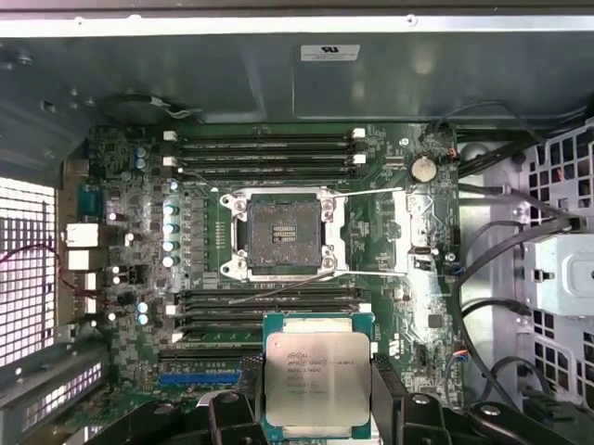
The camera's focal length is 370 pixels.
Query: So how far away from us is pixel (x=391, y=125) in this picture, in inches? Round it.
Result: 12 in
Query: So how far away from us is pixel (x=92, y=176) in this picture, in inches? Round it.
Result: 11 in
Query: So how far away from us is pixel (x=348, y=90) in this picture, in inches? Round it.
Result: 10 in
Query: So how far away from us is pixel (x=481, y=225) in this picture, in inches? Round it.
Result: 12 in
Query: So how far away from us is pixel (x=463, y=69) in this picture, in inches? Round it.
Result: 8 in
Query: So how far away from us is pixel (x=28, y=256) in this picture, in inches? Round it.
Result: 9 in
